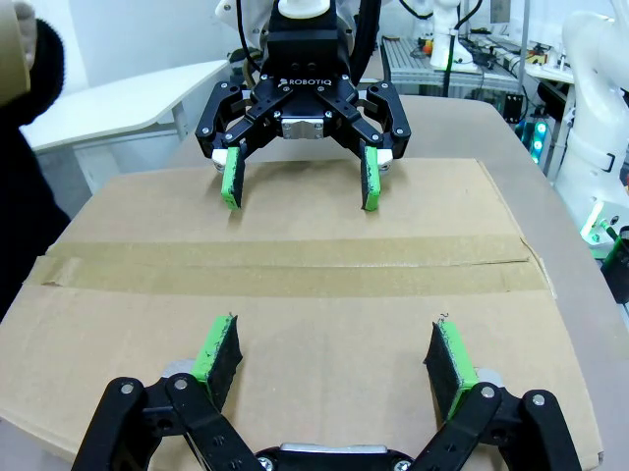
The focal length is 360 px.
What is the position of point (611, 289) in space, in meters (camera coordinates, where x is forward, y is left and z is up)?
(0.416, -0.468, -0.078)

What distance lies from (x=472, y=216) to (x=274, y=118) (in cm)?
15.1

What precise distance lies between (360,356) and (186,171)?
0.230 meters

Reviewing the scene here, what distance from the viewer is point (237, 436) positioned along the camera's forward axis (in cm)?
7.5

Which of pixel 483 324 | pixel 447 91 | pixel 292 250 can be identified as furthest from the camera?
pixel 447 91

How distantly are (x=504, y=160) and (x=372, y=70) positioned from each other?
1.096 metres

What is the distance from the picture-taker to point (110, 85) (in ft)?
3.869

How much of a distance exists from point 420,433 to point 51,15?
6.616ft

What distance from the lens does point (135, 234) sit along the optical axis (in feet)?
0.778

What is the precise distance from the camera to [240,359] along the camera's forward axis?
0.490 feet

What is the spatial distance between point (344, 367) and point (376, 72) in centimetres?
144.0

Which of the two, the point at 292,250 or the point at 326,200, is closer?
the point at 292,250

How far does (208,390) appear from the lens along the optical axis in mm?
102

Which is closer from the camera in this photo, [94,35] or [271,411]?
[271,411]

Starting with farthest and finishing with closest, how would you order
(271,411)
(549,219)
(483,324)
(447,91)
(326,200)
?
(447,91), (549,219), (326,200), (483,324), (271,411)

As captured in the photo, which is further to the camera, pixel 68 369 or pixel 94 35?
pixel 94 35

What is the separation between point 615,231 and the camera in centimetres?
48.6

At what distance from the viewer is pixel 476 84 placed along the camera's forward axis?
1.286 meters

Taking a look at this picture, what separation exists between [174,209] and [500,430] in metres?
0.248

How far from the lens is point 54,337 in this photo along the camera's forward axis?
0.167 metres

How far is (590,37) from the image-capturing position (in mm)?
355

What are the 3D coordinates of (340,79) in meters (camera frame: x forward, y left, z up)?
(0.250, -0.020, 0.121)

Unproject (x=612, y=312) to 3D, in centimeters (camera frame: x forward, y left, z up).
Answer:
(25.7, -29.3, -7.1)
